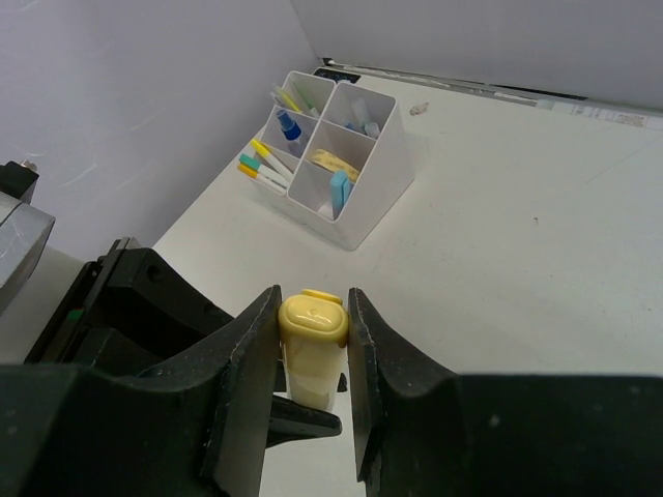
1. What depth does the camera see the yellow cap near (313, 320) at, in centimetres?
12.6 centimetres
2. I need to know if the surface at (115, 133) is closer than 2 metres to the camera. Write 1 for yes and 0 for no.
1
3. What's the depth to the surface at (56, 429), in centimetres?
3.3 centimetres
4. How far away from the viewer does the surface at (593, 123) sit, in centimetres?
48.5 centimetres
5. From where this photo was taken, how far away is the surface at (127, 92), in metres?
0.612 metres
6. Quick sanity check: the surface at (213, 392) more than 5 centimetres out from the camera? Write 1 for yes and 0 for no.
1
